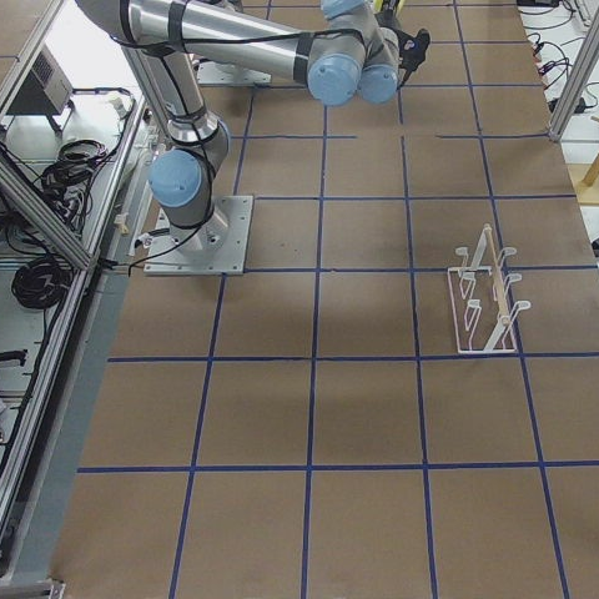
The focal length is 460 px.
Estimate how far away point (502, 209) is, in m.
1.273
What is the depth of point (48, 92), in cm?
221.5
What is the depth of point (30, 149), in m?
2.310
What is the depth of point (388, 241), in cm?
122.6
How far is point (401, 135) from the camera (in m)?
1.421
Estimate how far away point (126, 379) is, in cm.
103.8
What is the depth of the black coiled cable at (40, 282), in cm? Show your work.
Endpoints: (28, 305), (52, 259)
Physical size ≈ 21.4 cm
Size in the image = sqrt((52 - 28)^2 + (305 - 259)^2) = 52 px
Distance from the camera = focal length * physical size / size in the image = 460 * 21.4 / 52 = 189.3 cm
